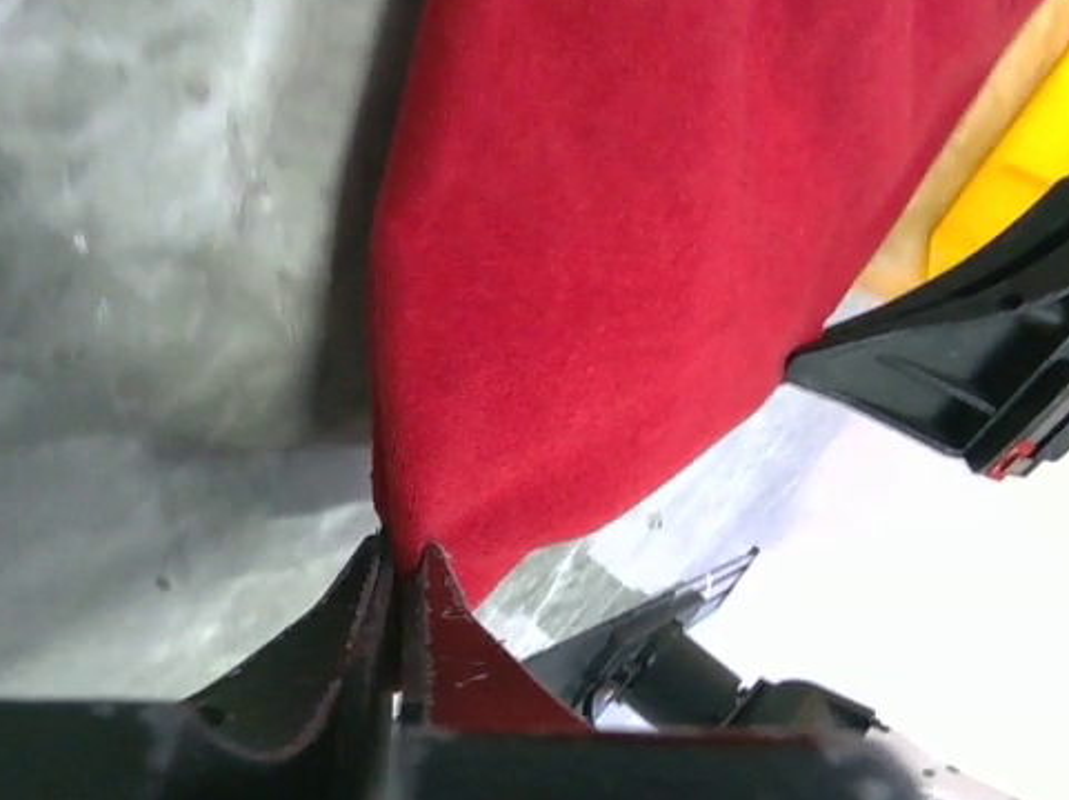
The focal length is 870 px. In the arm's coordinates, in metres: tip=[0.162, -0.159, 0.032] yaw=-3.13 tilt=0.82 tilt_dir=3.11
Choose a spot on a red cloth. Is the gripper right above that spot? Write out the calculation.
Red cloth: at (674, 121)
Spot straight below the gripper: (301, 468)
Error right in the picture: about 0.086 m
Error up in the picture: about 0.038 m
Picture right, in the arm's axes = (cos(yaw), sin(yaw)) = (cos(-3.13), sin(-3.13)) = (-1.000, -0.012)
Picture up, in the arm's axes = (-sin(yaw), cos(yaw)) = (0.012, -1.000)
Move = error right * picture right + error up * picture up = 0.086 * (-1.000, -0.012) + 0.038 * (0.012, -1.000) = (-0.086, -0.039) m
Goal = tip + move = (0.162, -0.159) + (-0.086, -0.039) = (0.076, -0.198) m
Distance to move = sqrt((-0.086)^2 + (-0.039)^2) = 0.094 m
Lined up (within 0.02 m)? 0.094 >= 0.02, so no
